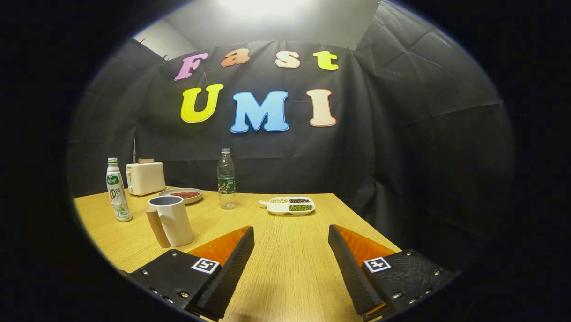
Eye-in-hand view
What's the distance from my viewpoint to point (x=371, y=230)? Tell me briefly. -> Looks like 269 mm.
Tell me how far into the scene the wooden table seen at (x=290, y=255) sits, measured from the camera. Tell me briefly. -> Around 212 mm.
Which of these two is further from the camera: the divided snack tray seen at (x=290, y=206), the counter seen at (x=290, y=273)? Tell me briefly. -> That's the divided snack tray.
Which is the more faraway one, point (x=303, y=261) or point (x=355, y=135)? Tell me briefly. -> Point (x=355, y=135) is further.
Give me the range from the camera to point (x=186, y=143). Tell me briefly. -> I'd say 858 mm.
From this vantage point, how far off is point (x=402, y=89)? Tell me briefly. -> Estimated at 529 mm.
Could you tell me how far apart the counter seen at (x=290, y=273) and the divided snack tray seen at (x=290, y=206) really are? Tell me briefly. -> It's about 309 mm.
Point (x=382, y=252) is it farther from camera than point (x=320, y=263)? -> Nope.
